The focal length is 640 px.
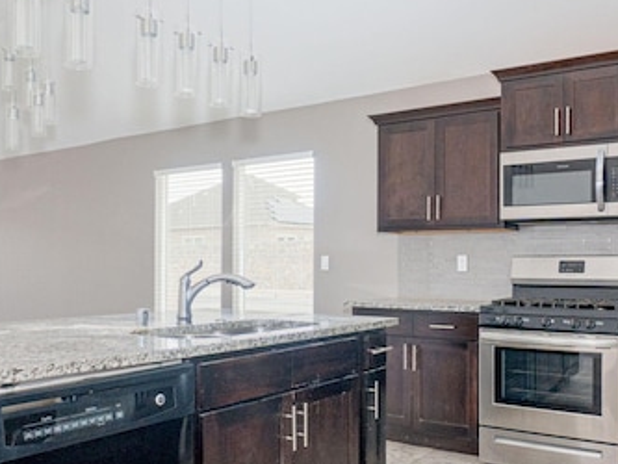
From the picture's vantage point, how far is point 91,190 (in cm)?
703

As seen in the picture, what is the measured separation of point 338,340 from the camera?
2.68m

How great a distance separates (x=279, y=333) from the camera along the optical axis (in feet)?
7.83

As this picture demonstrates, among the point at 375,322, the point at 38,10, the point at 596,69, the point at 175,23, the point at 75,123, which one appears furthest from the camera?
the point at 75,123

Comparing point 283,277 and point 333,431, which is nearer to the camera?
point 333,431

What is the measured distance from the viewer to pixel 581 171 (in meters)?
3.73

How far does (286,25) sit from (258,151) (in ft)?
4.54

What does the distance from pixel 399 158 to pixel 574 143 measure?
1.24 m

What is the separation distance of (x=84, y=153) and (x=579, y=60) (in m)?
5.27

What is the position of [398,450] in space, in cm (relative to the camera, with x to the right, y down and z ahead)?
(59, 144, 407)

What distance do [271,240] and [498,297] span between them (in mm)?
2138

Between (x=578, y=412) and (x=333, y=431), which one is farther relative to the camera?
(x=578, y=412)

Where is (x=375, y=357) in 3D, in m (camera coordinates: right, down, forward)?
(0.31, 0.59, 2.91)

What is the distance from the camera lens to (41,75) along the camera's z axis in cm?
380

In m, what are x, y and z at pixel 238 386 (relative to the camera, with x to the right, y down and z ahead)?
(-0.24, 0.54, 2.18)

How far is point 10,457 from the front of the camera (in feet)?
5.05

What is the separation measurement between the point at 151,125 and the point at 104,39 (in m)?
1.15

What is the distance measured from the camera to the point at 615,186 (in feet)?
11.8

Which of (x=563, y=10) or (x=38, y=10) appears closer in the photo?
(x=38, y=10)

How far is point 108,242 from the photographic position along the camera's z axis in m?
6.84

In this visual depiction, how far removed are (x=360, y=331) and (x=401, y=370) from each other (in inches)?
59.2

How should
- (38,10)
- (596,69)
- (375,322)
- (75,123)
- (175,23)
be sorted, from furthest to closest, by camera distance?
(75,123) → (175,23) → (596,69) → (375,322) → (38,10)

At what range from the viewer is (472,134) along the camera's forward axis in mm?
4257
